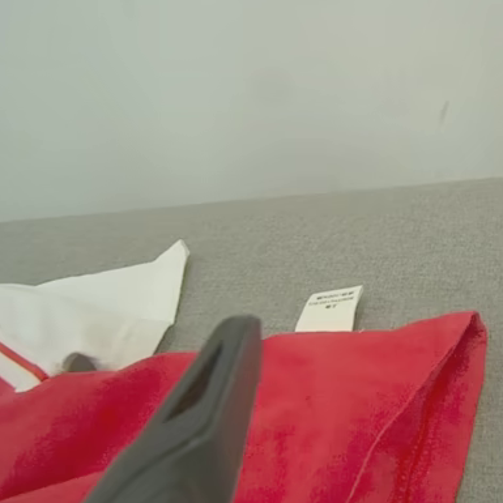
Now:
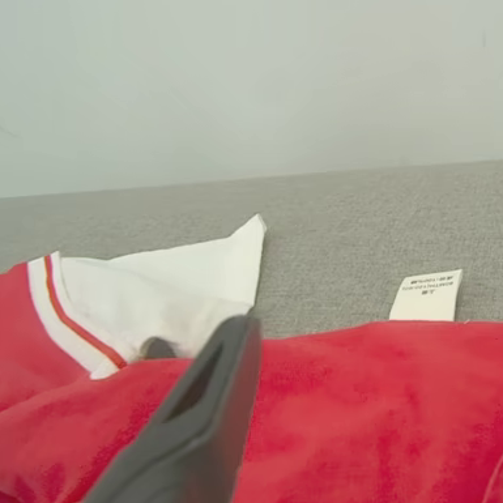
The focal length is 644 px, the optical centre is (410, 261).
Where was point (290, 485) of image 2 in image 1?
hidden
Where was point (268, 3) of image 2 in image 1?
[197, 39]
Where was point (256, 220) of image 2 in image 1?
[180, 245]
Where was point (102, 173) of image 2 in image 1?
[35, 202]
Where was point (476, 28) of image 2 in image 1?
[393, 63]
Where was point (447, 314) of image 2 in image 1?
[346, 325]
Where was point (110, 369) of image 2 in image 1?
[33, 382]
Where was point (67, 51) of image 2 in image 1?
out of view
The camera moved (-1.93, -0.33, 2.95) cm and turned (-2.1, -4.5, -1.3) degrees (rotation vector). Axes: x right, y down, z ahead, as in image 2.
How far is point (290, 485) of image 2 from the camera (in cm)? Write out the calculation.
Match in image 1: hidden, so can't triangulate
Depth ≈ 17.1 cm
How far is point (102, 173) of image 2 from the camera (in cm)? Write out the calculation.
Match in image 1: (35, 202)
Lens distortion: too large to triangulate
Depth ≈ 65.5 cm
